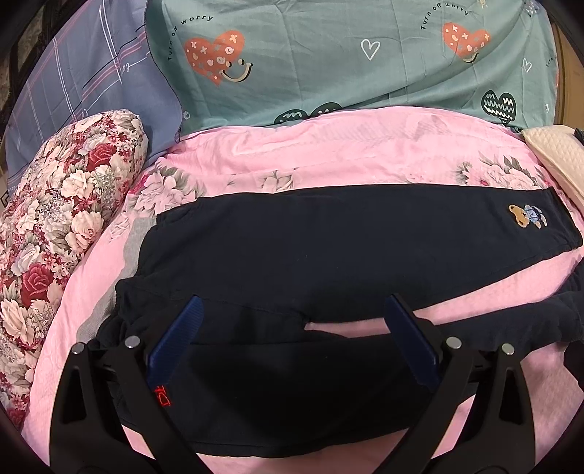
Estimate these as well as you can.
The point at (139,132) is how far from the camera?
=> around 38.5 cm
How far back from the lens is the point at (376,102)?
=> around 40.5 cm
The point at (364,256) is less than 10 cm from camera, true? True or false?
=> false
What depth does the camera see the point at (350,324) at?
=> around 15.8 cm
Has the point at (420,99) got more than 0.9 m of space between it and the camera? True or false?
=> false
